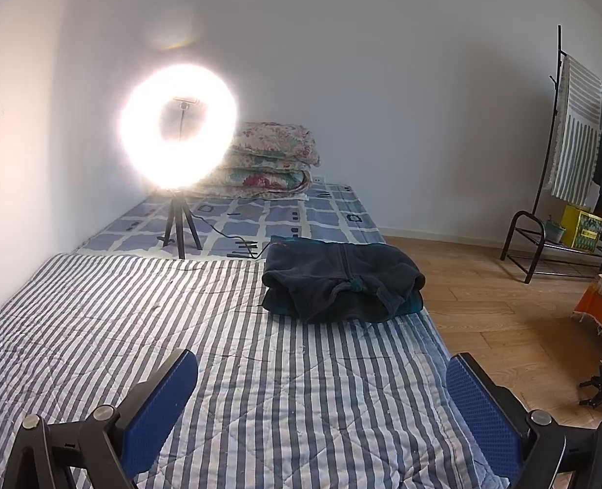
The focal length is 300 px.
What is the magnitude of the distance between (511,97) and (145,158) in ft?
6.998

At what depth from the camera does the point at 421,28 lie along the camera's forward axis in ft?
4.515

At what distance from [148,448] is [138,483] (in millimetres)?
310

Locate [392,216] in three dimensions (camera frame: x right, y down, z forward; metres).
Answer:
(0.584, -0.185, 1.870)

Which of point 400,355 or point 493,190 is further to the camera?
point 493,190

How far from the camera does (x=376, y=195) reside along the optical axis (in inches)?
71.55

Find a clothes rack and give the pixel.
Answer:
(586, 178)

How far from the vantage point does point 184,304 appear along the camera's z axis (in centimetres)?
56.0

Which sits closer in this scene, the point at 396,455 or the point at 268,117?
the point at 396,455

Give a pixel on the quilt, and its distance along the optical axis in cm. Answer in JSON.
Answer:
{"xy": [269, 388], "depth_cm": 39.2}

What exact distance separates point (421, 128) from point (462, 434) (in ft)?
5.657

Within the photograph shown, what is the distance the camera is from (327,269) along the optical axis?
0.586 metres

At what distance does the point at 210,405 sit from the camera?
1.162 feet

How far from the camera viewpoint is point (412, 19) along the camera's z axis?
135.7 centimetres

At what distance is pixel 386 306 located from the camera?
0.511 metres

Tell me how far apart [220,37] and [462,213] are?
1920 millimetres

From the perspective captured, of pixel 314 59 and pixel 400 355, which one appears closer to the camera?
pixel 400 355

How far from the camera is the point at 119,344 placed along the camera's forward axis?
0.433 m

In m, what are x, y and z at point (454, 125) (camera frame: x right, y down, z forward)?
(0.949, -0.766, 1.613)
